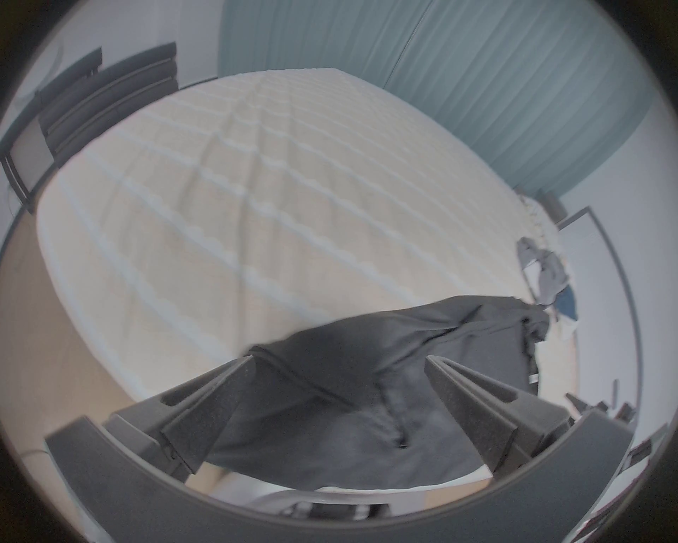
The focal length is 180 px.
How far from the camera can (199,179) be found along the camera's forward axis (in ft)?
0.600

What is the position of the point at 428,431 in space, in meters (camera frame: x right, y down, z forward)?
(0.098, 0.176, 0.148)

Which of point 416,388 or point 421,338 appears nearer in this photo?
point 416,388

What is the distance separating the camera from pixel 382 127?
0.417 meters

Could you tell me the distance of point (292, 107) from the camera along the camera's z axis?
32.3 centimetres

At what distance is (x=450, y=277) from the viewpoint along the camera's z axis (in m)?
0.257

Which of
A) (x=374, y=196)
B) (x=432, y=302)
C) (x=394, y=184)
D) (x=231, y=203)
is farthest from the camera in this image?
(x=394, y=184)

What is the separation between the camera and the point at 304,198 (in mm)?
222

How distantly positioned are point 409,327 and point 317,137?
1.138 ft

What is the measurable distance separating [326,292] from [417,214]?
21.6cm

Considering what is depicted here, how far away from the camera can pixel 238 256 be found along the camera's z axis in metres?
0.168

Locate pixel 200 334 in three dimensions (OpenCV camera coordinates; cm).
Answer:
(-11.9, 5.4, 12.9)

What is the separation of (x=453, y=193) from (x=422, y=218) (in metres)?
0.203

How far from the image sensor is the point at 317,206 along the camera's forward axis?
0.734 feet

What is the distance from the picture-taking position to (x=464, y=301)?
245 mm

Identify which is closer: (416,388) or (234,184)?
(416,388)

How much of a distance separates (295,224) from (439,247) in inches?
8.99

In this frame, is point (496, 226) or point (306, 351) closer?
point (306, 351)

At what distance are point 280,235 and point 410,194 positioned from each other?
249 millimetres

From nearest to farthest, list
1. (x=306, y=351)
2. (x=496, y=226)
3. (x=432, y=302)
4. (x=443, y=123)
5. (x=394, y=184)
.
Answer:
(x=306, y=351)
(x=432, y=302)
(x=394, y=184)
(x=496, y=226)
(x=443, y=123)

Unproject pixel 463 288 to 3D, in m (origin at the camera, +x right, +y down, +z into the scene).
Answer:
(0.202, 0.028, 0.260)

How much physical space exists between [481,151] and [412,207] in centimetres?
143.3

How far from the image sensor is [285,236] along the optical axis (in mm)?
193
